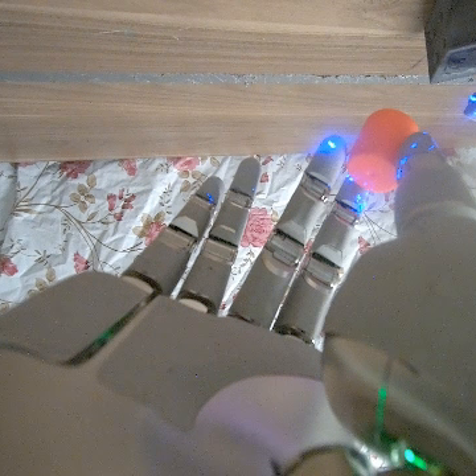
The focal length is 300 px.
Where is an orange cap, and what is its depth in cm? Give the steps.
Position in the image: (389, 126)
Endpoints: (365, 188), (396, 110)
Apparent size = sqrt((396 - 365)^2 + (188 - 110)^2) = 84 px
Real size ≈ 3.4 cm
Distance = focal length * real size / apparent size = 300 * 3.4 / 84 = 12.1 cm
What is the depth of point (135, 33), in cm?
27.0
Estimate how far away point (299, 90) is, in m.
0.393
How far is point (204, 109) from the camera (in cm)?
41.2
